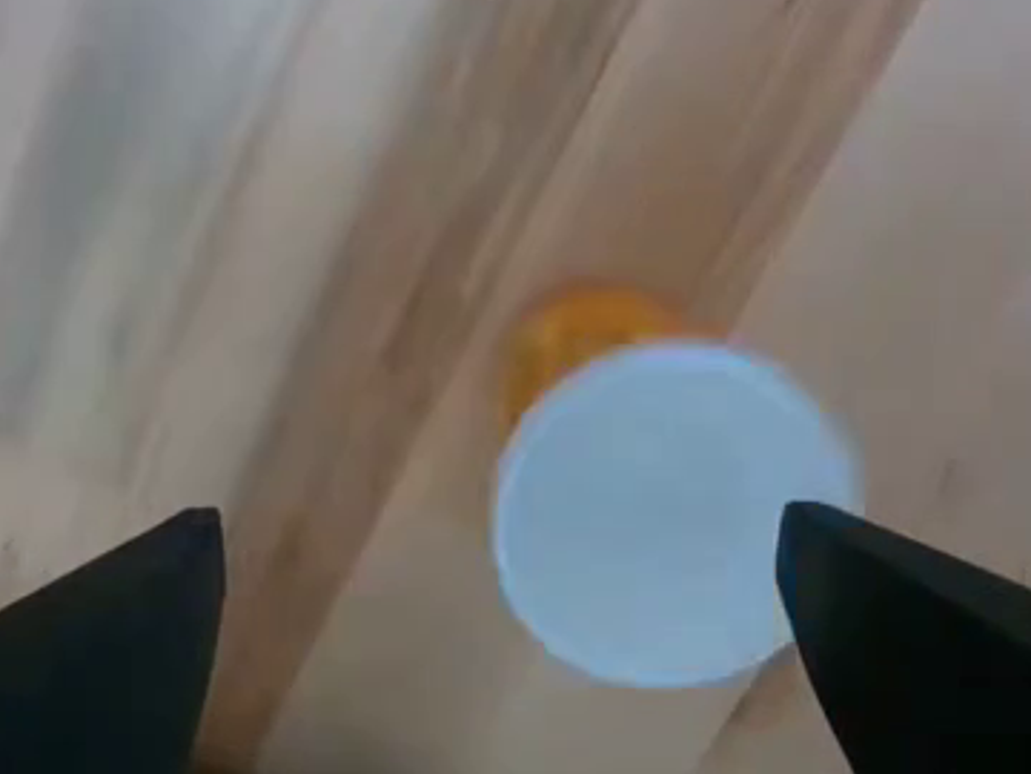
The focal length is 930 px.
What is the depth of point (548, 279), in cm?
17.1
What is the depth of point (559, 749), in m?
0.198
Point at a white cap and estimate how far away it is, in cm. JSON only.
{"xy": [671, 508], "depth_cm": 11.3}
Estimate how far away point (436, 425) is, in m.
0.179
